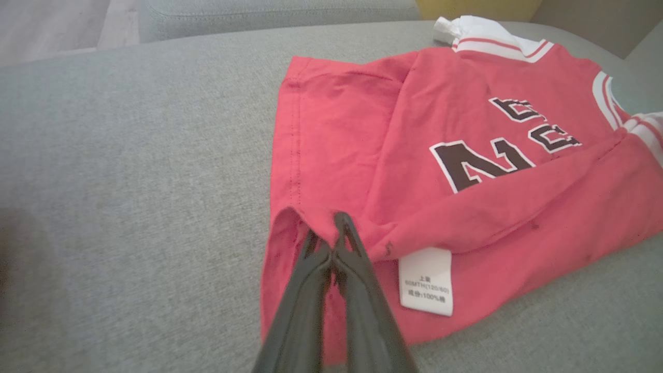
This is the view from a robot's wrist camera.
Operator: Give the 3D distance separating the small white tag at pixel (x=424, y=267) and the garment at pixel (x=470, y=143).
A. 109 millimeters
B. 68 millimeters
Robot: A. 109 millimeters
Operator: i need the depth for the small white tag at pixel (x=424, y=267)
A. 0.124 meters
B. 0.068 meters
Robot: A. 0.124 meters
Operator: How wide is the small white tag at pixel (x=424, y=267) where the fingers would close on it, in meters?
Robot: 0.026 meters
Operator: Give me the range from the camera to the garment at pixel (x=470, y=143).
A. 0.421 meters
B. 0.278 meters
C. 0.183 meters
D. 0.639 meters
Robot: C. 0.183 meters
